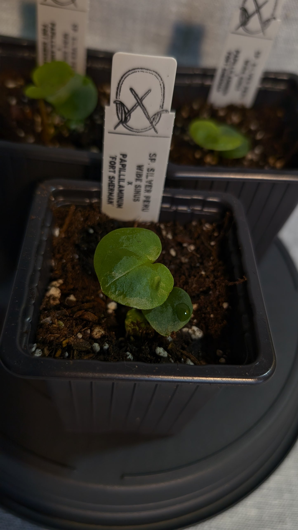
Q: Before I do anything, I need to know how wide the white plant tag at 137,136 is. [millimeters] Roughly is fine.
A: 20
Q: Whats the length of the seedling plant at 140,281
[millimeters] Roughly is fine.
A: 34
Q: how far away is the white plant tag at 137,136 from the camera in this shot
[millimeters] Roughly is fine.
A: 168
